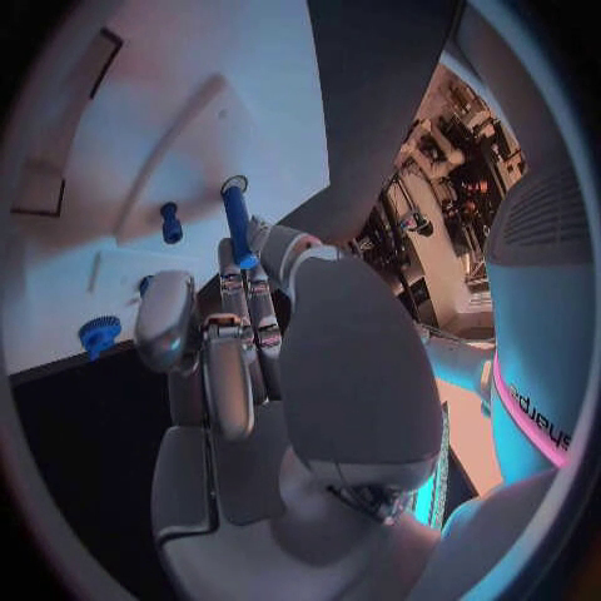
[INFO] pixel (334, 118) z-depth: 0.109m.
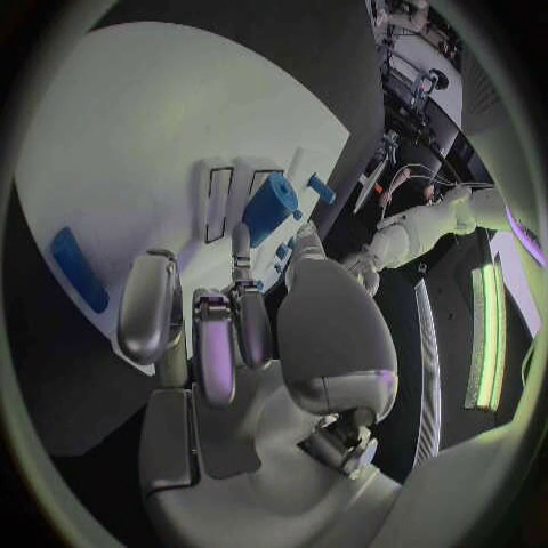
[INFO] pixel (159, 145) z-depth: 0.062m.
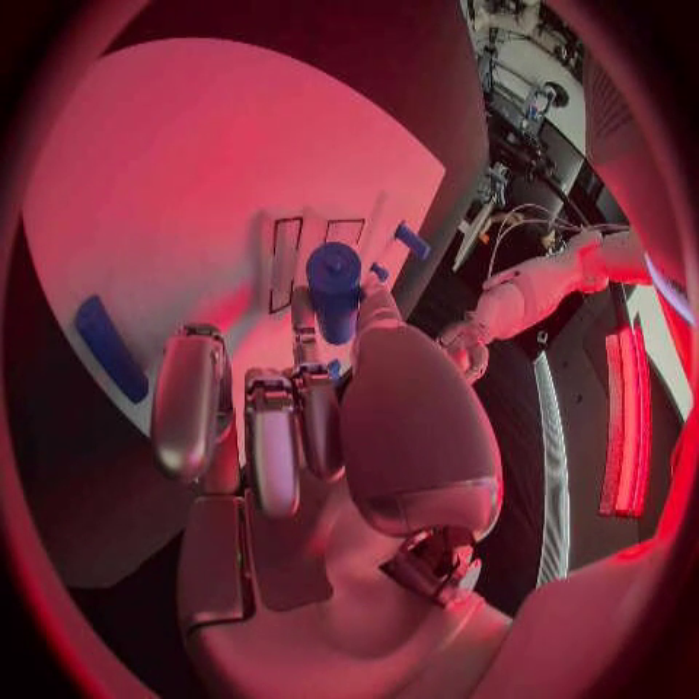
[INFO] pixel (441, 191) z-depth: 0.271m.
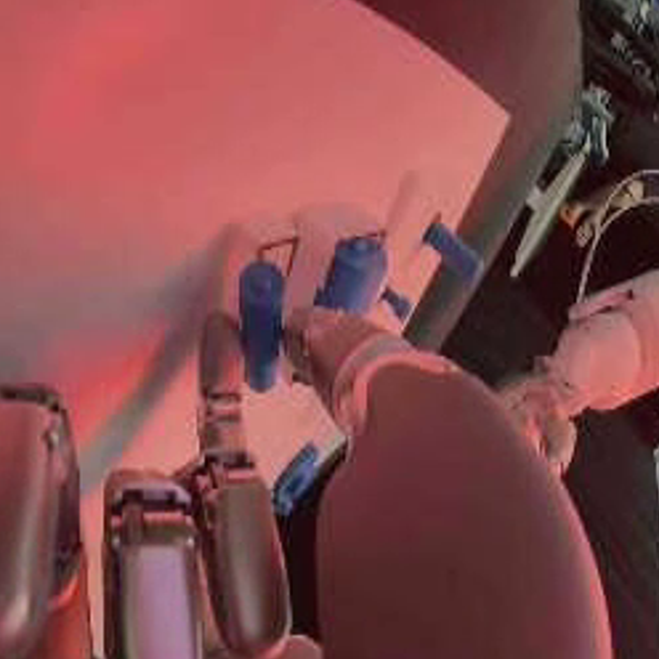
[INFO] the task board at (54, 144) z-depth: 0.061m.
